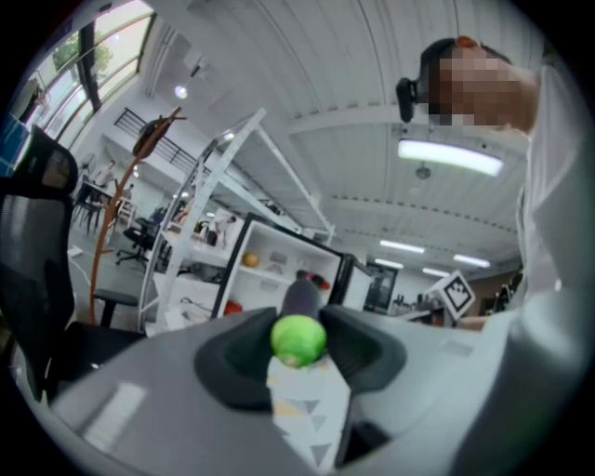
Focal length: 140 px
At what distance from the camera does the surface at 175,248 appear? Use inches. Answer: 20.2 inches
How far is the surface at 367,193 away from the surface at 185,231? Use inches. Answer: 112.5 inches
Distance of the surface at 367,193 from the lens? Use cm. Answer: 252.9 centimeters
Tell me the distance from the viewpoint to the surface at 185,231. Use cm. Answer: 54.1 centimeters
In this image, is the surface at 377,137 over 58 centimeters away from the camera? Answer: yes
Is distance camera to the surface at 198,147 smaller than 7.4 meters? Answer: yes
